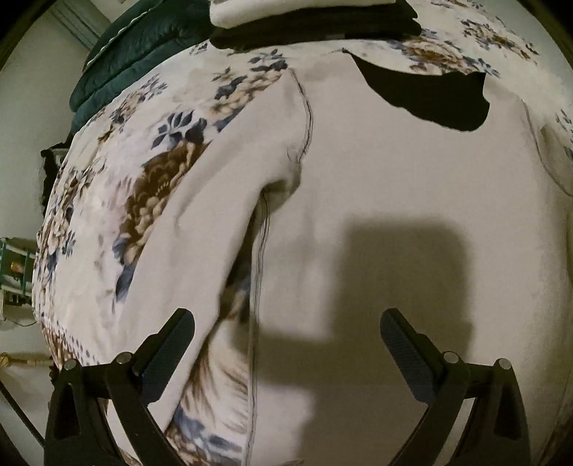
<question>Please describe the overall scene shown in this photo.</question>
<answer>A light beige long-sleeved top is spread out on a floral-patterned fabric surface, with folded or stacked fabrics visible along the top edge. Two black gripper fingers with red, oval-shaped inner parts extend into view from the bottom. A shadow falls across the middle of the garment.</answer>
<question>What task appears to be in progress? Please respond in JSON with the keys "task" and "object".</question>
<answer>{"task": "handling or folding a garment", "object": "light beige long-sleeved top"}</answer>
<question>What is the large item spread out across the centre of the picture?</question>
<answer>A light beige long-sleeved top</answer>
<question>How far do you reckon the spot at (433,170) is from the floral bedspread at (113,186)? Measure in mm.</question>
<answer>532 millimeters</answer>
